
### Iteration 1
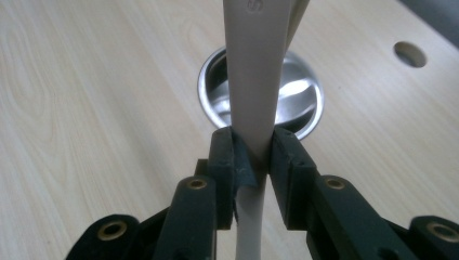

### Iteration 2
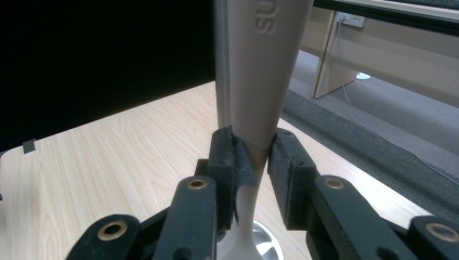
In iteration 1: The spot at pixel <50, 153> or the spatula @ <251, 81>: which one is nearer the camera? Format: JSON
{"value": "spatula @ <251, 81>"}
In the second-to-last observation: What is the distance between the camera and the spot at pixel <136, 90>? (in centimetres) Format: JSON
{"value_cm": 25.3}
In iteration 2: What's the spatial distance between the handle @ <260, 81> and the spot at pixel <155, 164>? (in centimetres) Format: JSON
{"value_cm": 46.2}
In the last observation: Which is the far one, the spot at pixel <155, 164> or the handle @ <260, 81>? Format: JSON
{"value": "spot at pixel <155, 164>"}
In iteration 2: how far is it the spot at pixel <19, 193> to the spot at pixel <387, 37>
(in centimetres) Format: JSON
{"value_cm": 177.4}
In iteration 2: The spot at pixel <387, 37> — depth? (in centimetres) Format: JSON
{"value_cm": 139.4}
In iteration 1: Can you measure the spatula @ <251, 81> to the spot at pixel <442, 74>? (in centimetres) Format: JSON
{"value_cm": 39.0}
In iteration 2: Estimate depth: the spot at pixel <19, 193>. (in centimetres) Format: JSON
{"value_cm": 43.8}
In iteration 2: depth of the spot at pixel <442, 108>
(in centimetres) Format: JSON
{"value_cm": 182.2}
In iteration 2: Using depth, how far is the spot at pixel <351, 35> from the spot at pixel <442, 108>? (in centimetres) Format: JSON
{"value_cm": 100.0}
